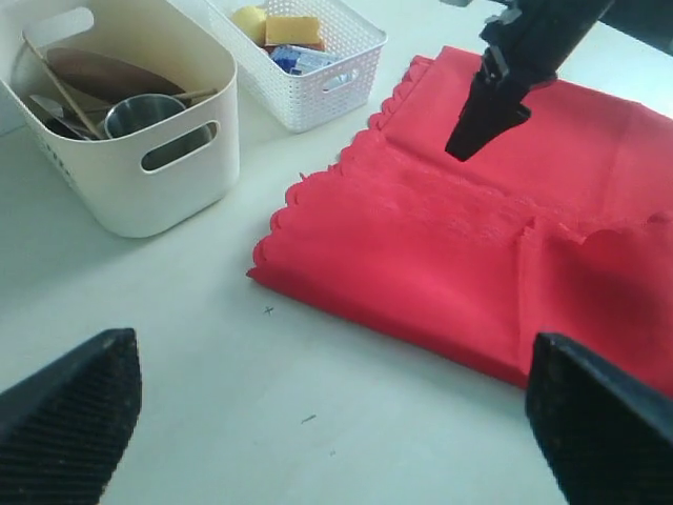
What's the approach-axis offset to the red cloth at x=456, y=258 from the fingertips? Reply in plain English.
Estimated 38.2cm.
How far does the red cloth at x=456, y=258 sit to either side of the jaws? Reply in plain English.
Roughly 12.3cm right.
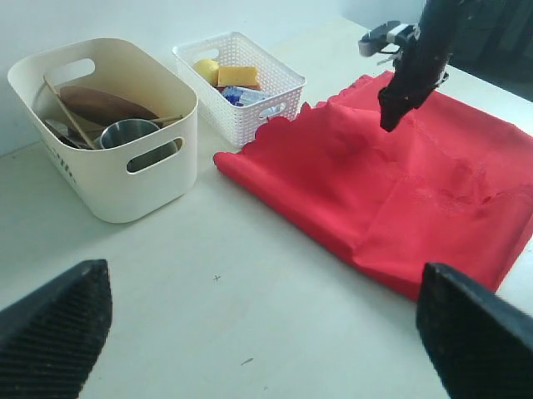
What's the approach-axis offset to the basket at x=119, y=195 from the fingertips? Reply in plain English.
Estimated 36.2cm.
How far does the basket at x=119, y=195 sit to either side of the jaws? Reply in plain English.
Roughly 17.9cm left.
